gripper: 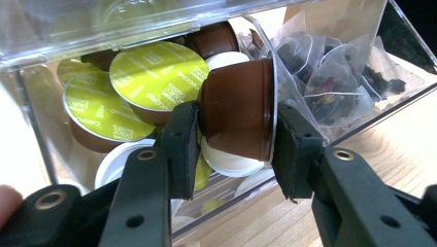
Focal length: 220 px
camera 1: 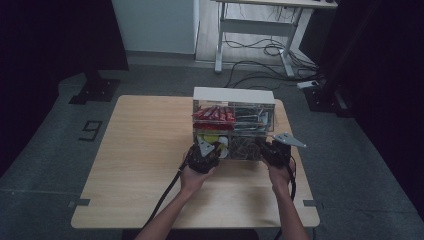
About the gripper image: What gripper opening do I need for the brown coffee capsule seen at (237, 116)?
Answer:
32 millimetres
